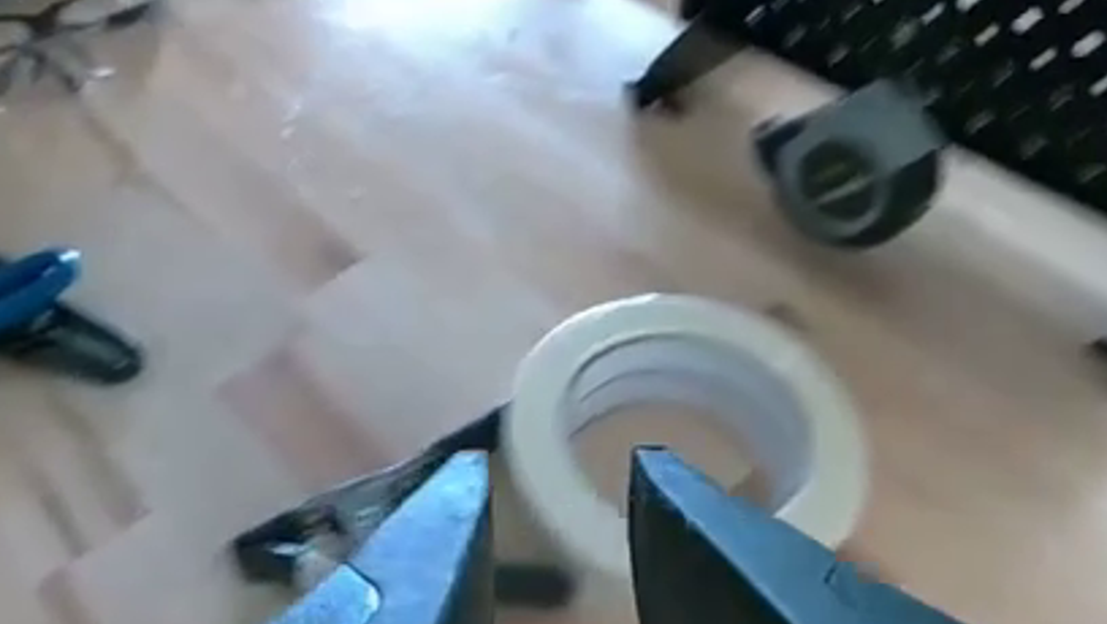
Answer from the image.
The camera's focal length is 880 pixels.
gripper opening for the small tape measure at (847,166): 0.066 m
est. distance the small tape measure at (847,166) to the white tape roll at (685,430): 0.119 m
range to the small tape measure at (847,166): 0.336 m
